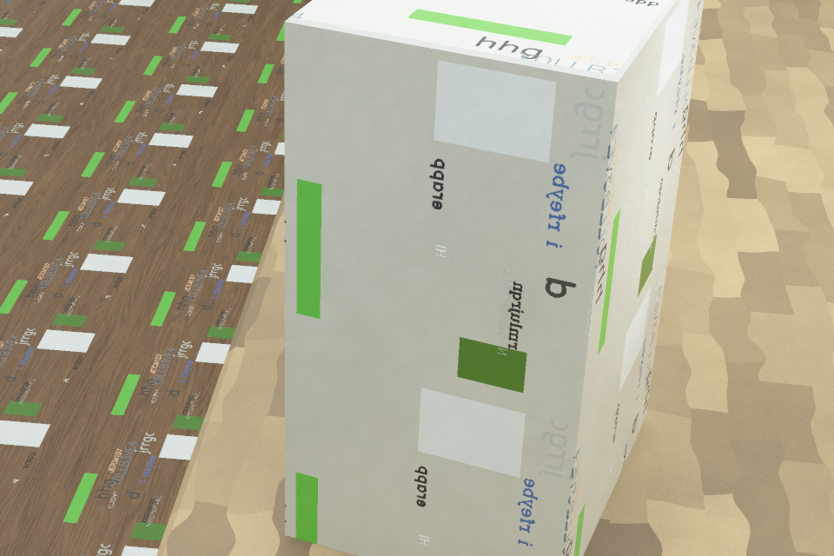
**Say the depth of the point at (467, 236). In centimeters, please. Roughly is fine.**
30 centimetres.

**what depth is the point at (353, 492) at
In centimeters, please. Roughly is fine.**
34 centimetres.

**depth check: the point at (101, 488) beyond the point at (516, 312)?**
Yes.

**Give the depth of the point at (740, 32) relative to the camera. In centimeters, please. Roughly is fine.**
64 centimetres.

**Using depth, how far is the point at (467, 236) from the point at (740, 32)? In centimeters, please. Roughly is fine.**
37 centimetres.

